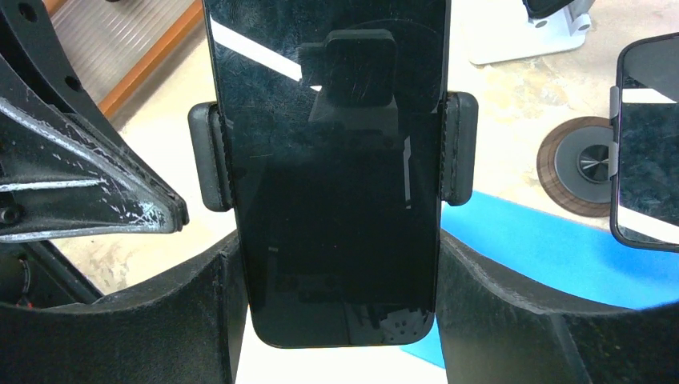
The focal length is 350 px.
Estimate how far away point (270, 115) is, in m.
0.11
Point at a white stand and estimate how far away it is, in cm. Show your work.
Location: (505, 36)
Opposite edges: (463, 32), (586, 32)
Size in pixels = 586 - 463 = 123 px
Physical size ~ 11.4 cm
Depth = focal length * physical size / size in pixels = 350 * 11.4 / 123 = 32.4 cm
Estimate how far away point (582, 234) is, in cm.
30.1
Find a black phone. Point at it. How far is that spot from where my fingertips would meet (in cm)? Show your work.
Where the fingertips would meet: at (342, 233), depth ~ 15.0 cm
Black phone: at (331, 66), depth ~ 10.2 cm
Forward = object depth - fingertip depth = 10.2 - 15.0 = -4.8 cm
Right of the fingertips ~ -0.3 cm
Down from the fingertips ~ -5.4 cm
Straight-line distance = sqrt(forward**2 + right**2 + down**2) = sqrt((-4.8)**2 + (-0.3)**2 + (-5.4)**2) = 7.2 cm
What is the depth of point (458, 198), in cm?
11.4
